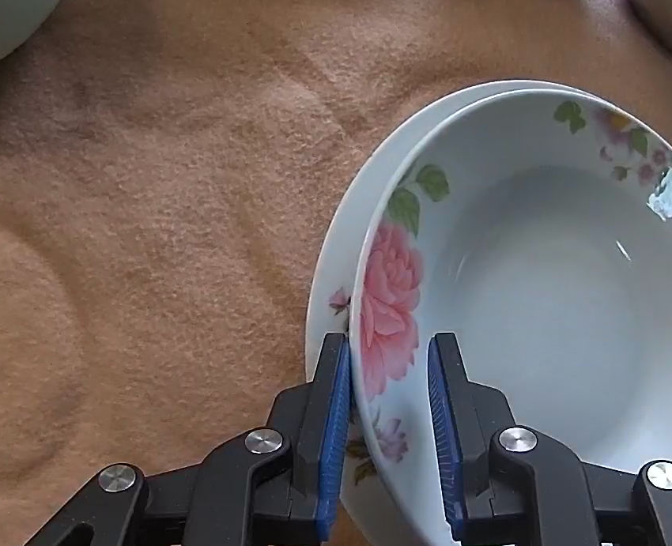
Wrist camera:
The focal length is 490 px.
- Depth to the surface at [108, 413], please. Tell me briefly.
- 136 mm.
- How far does the surface at [526, 58] lie from the point of view of this shot? Tell me briefly.
- 194 mm or so.
- Is the surface at [150, 224] farther from the camera than the surface at [457, 16], or is it the other way around? Tell me briefly.
- Looks like the surface at [457, 16].
- What's the as-the-crow-flies distance from the surface at [526, 58] to the surface at [150, 224]? Answer in a sentence.
- It comes to 175 mm.
- When you look at this picture and think about how far things are from the camera, which would you say is nearer, the surface at [252, 481] or the surface at [403, 487]? Answer in a sentence.
- The surface at [252, 481] is in front.
- In this picture, how far from the camera is the surface at [78, 433]? Answer in a sentence.
- It's about 133 mm away.
